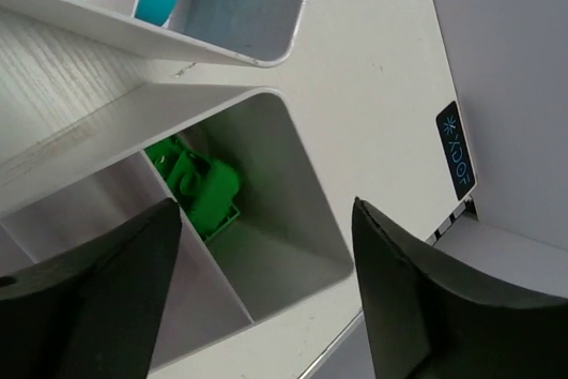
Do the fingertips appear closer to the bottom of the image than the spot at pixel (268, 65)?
Yes.
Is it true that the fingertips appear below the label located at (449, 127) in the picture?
Yes.
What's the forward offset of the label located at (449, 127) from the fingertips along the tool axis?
0.211 m ahead.
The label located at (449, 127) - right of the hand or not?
yes
